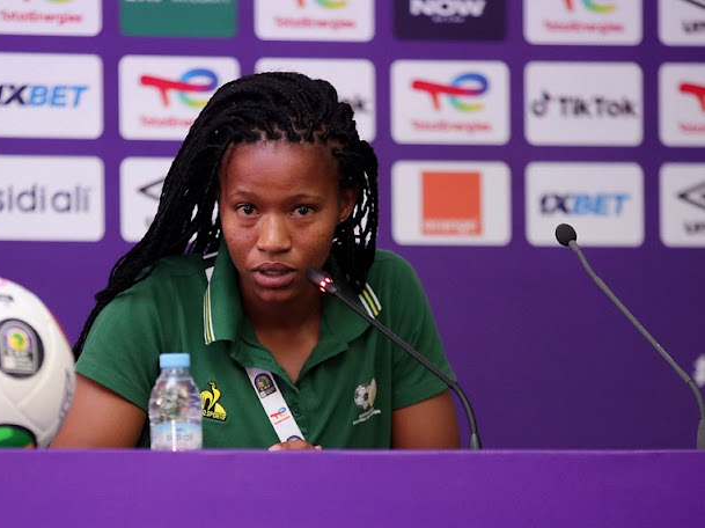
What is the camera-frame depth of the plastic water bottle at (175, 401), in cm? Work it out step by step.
Edges: (175, 353), (175, 451)
Physical span parallel to the image plane ≈ 11.0 cm
Span in the image = 451 − 353 = 98 px
Focal length ≈ 6340 px
Depth = focal length × physical span / span in the image = 6340 × 11.0 / 98 = 711.6 cm
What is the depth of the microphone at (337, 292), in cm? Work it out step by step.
Edges: (311, 268), (481, 446)
Physical span parallel to the image plane ≈ 27.8 cm
Span in the image = √((481 − 311)² + (446 − 268)²) = 246 px
Depth = focal length × physical span / span in the image = 6340 × 27.8 / 246 = 716.5 cm
